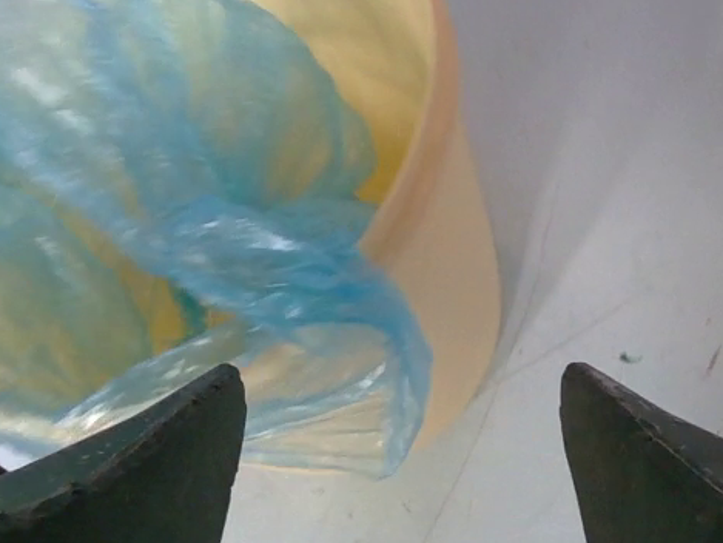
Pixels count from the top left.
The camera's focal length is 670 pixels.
### What's the depth of the point at [10, 119] in this frame in inches?
11.4 inches or so.

### Please compare the point at [708, 374] and the point at [640, 475] and say which is nearer to the camera.
That would be the point at [640, 475].

### Estimate the camera's range to the point at [534, 502]. (in inches)
It's roughly 14.7 inches from the lens.

### How far is the point at [668, 372] from me, looking through this camera in inches?
14.7 inches, roughly.

### Give the depth of the point at [549, 250] relative to the camera. (in inches)
Roughly 16.8 inches from the viewpoint.

### How far is the point at [640, 475] from the point at [549, 250] in inches?
Straight line: 13.6 inches.

### Please report the distance between the lens and the point at [504, 330]. (in inches)
About 16.4 inches.

